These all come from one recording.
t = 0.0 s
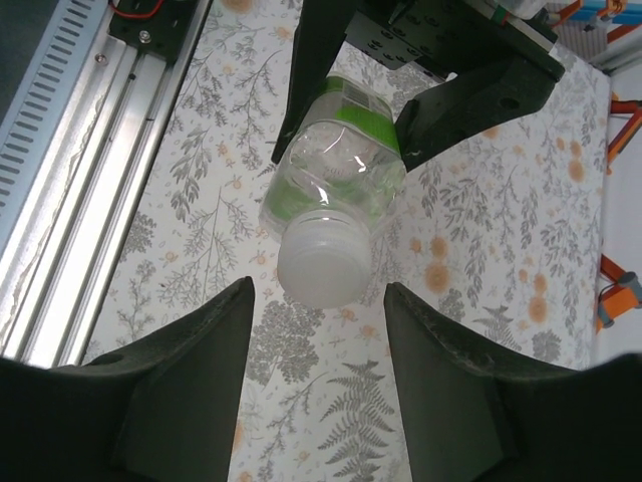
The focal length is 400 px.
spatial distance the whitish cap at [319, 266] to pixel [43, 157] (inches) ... 14.3
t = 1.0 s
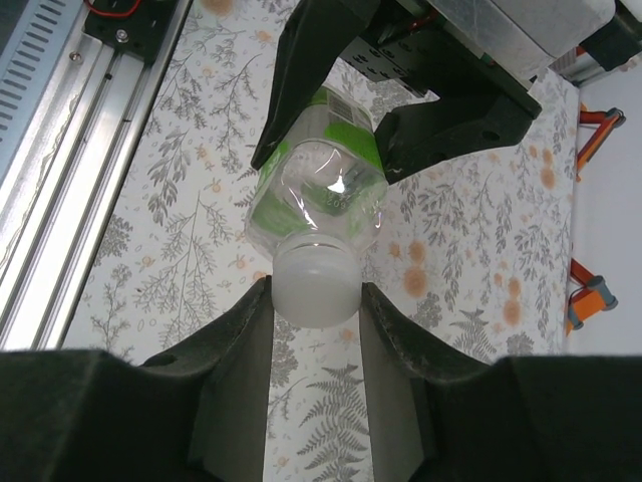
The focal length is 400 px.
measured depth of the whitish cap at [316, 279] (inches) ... 5.5
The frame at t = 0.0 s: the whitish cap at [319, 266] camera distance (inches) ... 5.8
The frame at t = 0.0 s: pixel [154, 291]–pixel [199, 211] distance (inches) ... 3.7
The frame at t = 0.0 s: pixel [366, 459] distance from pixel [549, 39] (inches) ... 18.0
